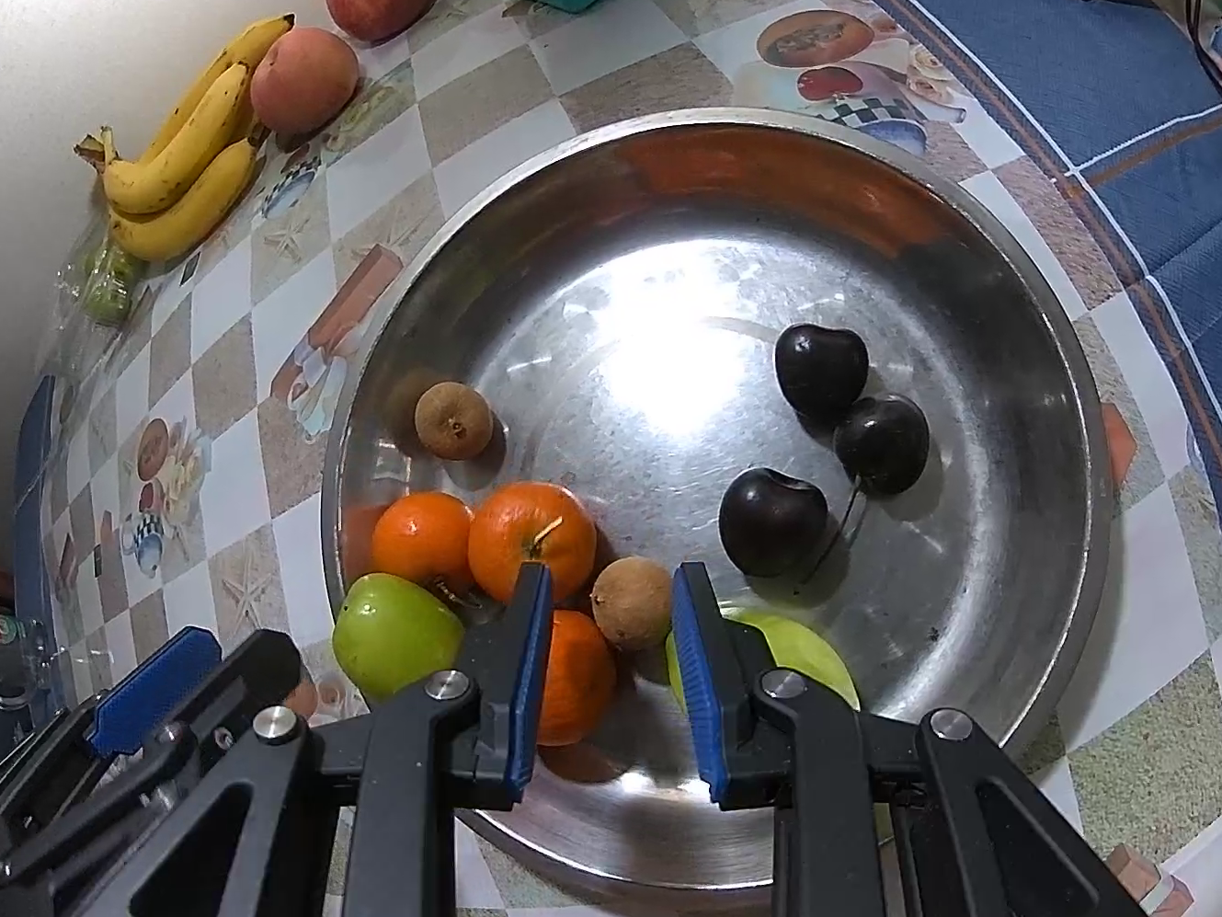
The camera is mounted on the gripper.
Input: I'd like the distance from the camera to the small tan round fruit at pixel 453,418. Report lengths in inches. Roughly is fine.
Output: 7
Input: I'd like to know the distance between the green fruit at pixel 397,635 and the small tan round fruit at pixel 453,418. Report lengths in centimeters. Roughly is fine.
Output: 7
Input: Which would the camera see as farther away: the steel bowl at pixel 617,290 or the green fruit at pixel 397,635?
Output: steel bowl
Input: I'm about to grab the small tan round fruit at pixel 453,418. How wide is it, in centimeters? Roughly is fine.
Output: 3
